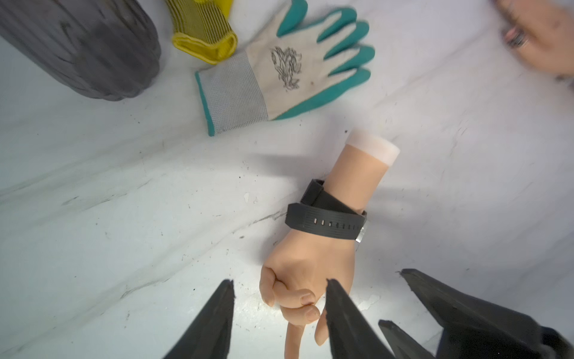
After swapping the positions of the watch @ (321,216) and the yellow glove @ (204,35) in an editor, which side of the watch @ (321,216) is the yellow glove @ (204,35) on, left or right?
Right.
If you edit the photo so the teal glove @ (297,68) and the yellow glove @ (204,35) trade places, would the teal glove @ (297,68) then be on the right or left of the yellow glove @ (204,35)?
Left.
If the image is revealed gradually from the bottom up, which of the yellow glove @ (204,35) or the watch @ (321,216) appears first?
The watch.
